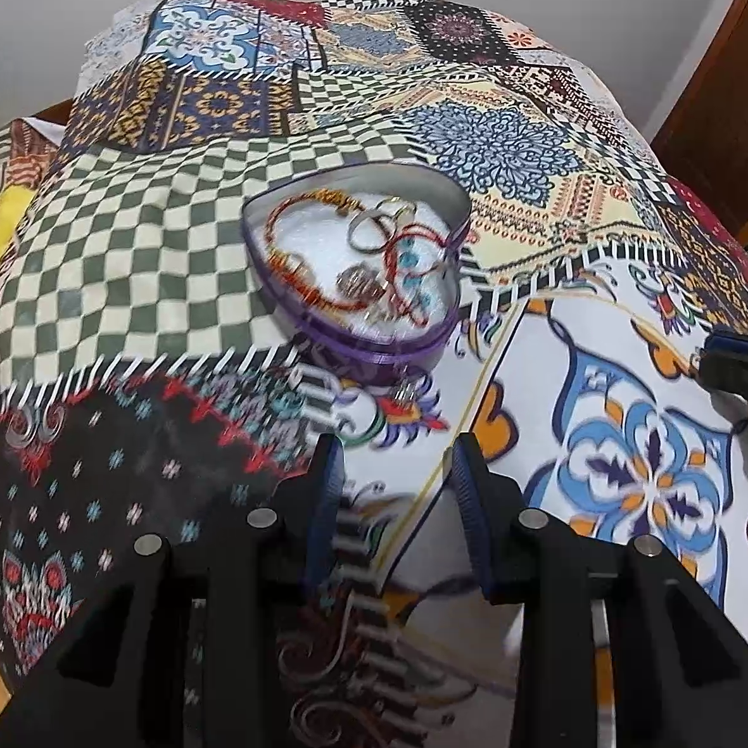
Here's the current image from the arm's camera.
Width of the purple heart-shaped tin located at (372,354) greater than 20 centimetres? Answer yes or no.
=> no
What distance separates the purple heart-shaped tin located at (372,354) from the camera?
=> 5.2 inches
